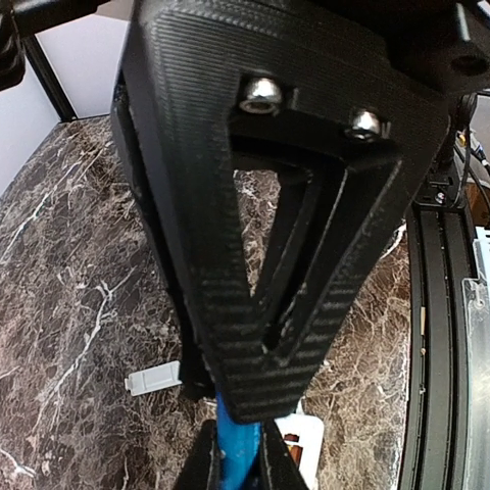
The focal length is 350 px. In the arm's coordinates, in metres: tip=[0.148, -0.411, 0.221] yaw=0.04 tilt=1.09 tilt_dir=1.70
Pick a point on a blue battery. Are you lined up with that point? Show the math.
Blue battery: at (238, 449)
Where the gripper would land if it went straight down: (239, 431)
Gap right in the picture ≈ 0.003 m
Gap up in the picture ≈ -0.007 m
Picture right, in the arm's axes = (cos(yaw), sin(yaw)) = (cos(0.04), sin(0.04)) = (0.999, 0.040)
Picture up, in the arm's axes = (-sin(yaw), cos(yaw)) = (-0.040, 0.999)
Move = gap right × picture right + gap up × picture up = 0.003 × (0.999, 0.040) + (-0.007) × (-0.040, 0.999) = (0.003, -0.007) m
Target = tip + move = (0.148, -0.411) + (0.003, -0.007) = (0.151, -0.418) m
Distance to move = √(0.003² + (-0.007)²) = 0.008 m
Lined up (within 0.02 m)? 0.008 < 0.02, so yes
